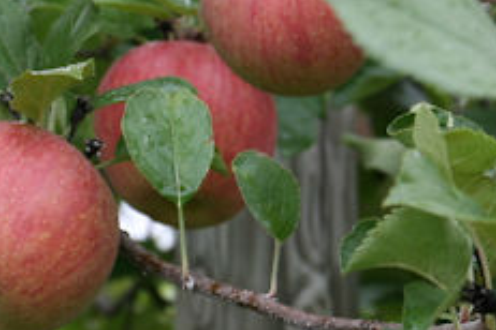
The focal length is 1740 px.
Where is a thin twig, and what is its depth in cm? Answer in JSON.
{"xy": [250, 296], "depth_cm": 62.1}
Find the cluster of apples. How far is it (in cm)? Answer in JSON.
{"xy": [63, 211], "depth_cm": 62.2}
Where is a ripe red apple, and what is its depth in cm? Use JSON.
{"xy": [11, 232], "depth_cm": 61.4}
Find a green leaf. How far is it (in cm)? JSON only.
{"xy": [421, 26], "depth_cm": 46.1}
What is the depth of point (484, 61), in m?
0.463
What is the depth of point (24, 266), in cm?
61.4
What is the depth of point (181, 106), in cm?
63.2
